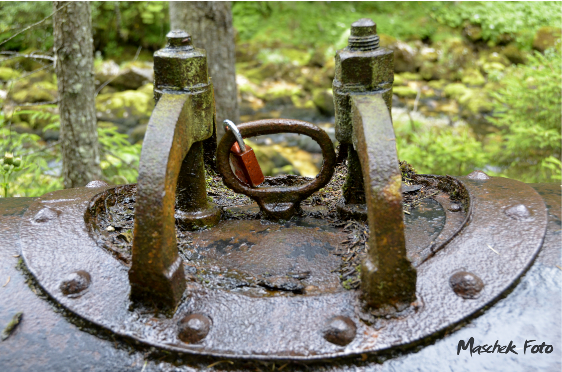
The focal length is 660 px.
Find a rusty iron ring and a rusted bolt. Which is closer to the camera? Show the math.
Rusty iron ring: pixel (277, 191), depth ≈ 68.2 cm
Rusted bolt: pixel (466, 284), depth ≈ 54.6 cm
Comparison: 54.6 < 68.2
Closer to the camera: rusted bolt
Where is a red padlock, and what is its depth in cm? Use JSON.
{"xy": [244, 159], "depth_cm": 68.2}
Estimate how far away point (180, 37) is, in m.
0.61
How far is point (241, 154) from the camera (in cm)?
67.8
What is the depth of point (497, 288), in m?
0.54
